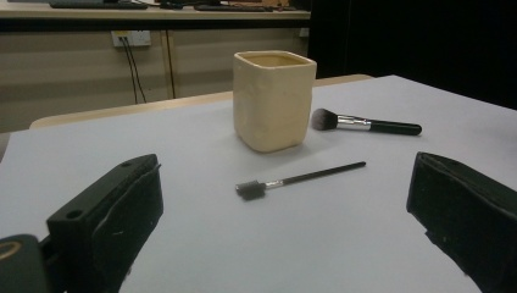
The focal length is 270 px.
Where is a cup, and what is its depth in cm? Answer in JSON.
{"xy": [273, 73], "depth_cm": 27.8}
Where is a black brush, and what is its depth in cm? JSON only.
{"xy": [250, 191], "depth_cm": 26.9}
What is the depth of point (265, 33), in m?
1.69
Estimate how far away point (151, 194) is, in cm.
8.1
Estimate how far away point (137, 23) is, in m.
0.95
